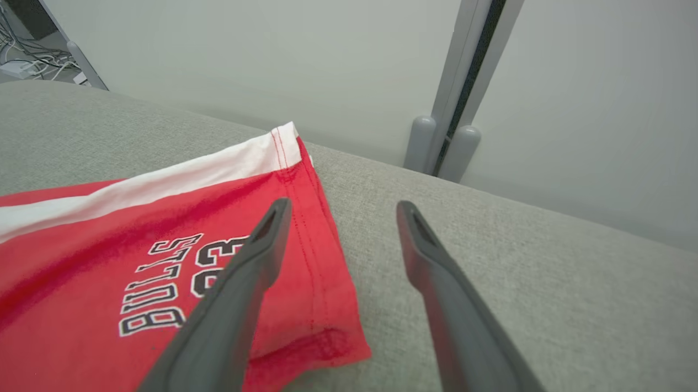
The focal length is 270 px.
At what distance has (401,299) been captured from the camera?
14.7 cm

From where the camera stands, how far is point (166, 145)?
0.235 meters

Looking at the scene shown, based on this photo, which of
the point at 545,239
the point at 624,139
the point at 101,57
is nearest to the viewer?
the point at 545,239

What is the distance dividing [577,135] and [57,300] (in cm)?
55.2

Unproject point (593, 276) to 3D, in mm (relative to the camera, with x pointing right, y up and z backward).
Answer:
(156, -51, -168)

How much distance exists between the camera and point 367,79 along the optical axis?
1.431 feet

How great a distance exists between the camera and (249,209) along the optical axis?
0.176 m

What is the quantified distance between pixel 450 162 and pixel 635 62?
259 mm

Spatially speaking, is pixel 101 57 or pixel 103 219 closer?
pixel 103 219

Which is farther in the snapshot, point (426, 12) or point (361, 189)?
point (426, 12)

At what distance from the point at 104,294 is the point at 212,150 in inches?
5.42

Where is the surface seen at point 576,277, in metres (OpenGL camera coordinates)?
(0.142, -0.051, -0.166)

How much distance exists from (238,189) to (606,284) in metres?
0.244

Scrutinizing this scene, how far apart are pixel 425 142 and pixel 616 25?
0.266 meters

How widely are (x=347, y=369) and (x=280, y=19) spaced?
18.66 inches

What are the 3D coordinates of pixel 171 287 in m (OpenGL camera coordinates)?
(-0.089, -0.046, -0.134)

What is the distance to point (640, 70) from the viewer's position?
0.971 ft

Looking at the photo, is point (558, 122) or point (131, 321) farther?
point (558, 122)

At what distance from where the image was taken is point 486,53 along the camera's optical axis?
349mm

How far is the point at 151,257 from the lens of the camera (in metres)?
0.147

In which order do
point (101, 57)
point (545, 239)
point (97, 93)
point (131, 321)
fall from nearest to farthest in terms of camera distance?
point (131, 321) < point (545, 239) < point (97, 93) < point (101, 57)

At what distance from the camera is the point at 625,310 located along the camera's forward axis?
0.500ft

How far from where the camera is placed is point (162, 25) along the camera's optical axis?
51.1 centimetres
